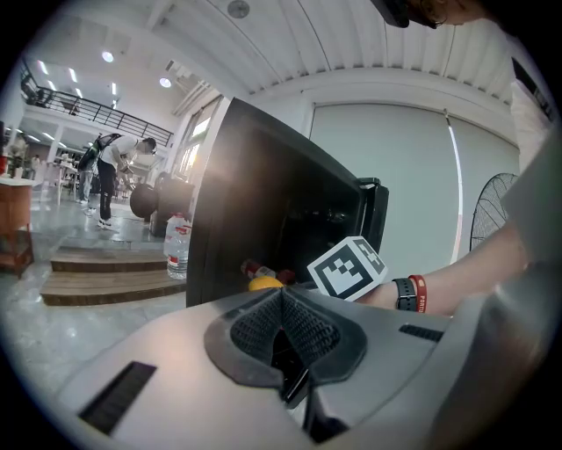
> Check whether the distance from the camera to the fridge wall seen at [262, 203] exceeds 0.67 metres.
no
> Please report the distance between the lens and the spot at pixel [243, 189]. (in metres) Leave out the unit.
0.460
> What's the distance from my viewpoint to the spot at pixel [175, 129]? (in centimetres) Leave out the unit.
447.0
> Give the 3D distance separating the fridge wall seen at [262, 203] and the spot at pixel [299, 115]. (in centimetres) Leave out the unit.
167.3
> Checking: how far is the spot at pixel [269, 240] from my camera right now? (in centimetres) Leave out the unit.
55.5
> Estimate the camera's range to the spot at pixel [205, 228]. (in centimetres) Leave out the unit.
14.2
